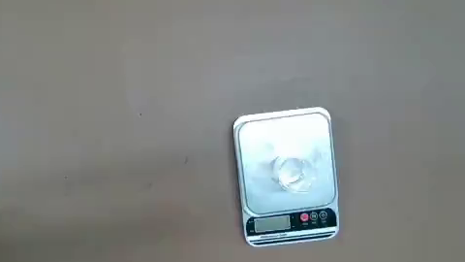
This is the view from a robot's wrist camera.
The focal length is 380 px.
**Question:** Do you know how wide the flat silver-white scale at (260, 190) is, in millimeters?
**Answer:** About 146 millimeters

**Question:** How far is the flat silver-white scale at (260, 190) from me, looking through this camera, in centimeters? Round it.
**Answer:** About 57 centimeters

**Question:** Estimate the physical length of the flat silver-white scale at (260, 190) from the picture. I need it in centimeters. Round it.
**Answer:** About 21 centimeters

